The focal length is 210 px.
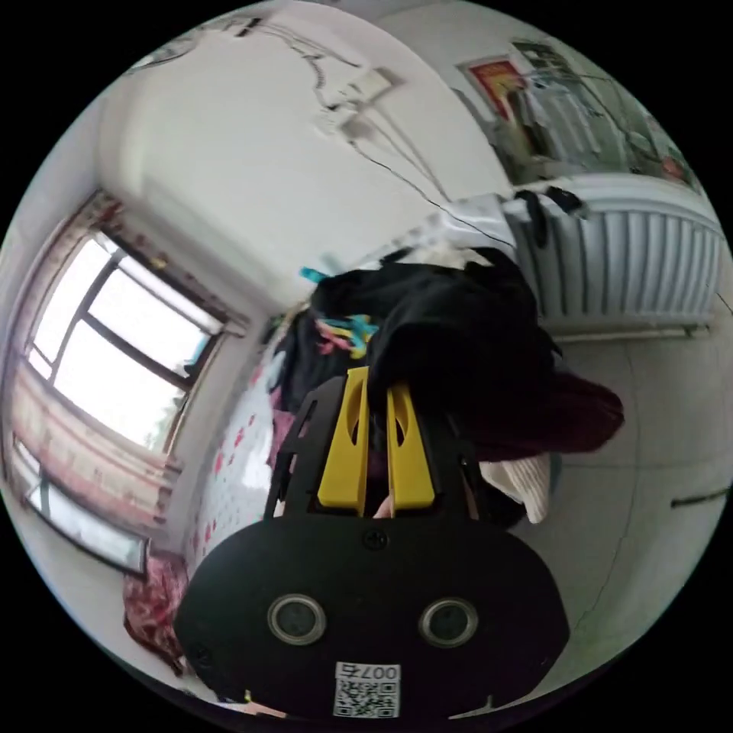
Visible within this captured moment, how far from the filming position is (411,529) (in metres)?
0.046

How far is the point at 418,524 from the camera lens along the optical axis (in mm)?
47
